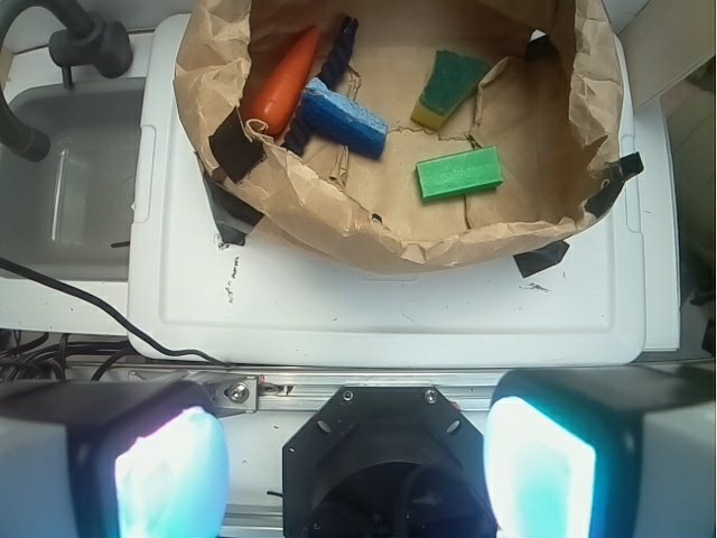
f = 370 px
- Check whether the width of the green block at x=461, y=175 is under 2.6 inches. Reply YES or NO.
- YES.
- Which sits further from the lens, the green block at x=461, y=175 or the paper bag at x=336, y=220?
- The green block is more distant.
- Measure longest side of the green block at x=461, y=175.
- My estimate is 2.4 inches.
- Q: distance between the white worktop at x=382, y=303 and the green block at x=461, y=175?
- Approximately 4.4 inches.
